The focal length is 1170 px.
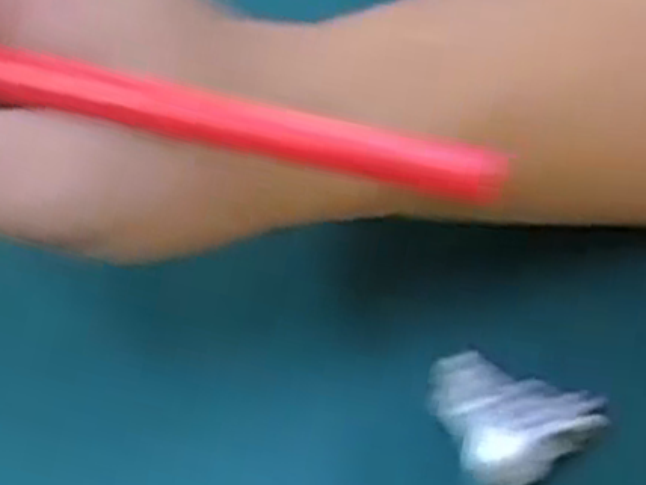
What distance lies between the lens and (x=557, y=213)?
0.976 ft

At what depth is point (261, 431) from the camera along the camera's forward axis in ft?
1.55

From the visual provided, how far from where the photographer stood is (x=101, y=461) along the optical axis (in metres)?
0.47

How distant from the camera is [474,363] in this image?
0.997 ft

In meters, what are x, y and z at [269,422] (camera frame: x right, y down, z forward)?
(-0.022, 0.073, 0.473)

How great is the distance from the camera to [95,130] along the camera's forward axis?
0.21 meters

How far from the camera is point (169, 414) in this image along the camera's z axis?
47.2cm

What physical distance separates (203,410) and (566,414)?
0.21 meters

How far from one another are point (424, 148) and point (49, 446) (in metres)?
0.31

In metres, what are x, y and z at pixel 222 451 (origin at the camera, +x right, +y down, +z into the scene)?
(-0.041, 0.084, 0.473)

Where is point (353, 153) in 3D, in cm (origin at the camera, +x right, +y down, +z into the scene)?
(0.5, -1.5, 20.1)

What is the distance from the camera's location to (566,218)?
30.1cm

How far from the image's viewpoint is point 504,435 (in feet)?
0.94

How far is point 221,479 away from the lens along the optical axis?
472 mm
